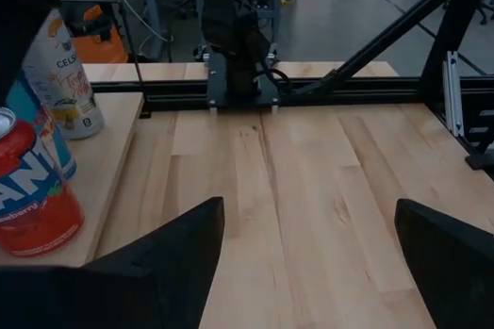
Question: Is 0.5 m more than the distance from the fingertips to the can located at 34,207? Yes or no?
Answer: yes

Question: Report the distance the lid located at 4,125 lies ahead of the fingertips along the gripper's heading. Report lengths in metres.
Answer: Looks like 0.112 m.

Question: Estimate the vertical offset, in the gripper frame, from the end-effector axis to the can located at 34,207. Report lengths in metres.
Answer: The up/down offset of the can located at 34,207 from the tool axis, in the end effector's frame, is 0.059 m down.

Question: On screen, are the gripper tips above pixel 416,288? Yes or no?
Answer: Yes.

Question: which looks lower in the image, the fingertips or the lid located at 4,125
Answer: In the image, the fingertips appear lower than the lid located at 4,125.

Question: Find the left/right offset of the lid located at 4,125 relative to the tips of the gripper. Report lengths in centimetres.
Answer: 21.3 cm to the left to line up with the lid located at 4,125.

